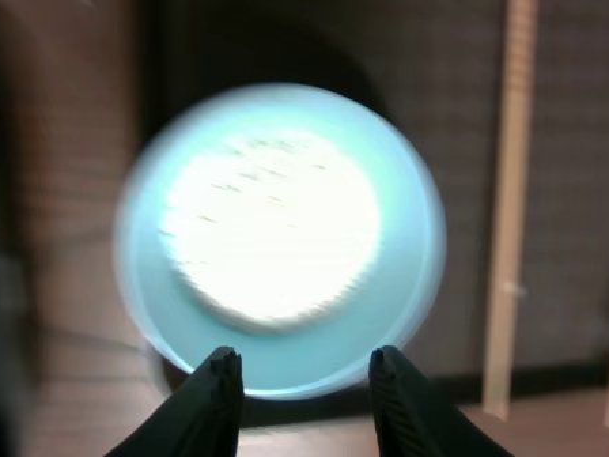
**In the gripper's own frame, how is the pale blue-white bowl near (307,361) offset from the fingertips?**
4 mm right, 80 mm down and 83 mm forward

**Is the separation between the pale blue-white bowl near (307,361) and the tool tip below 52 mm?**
Nope

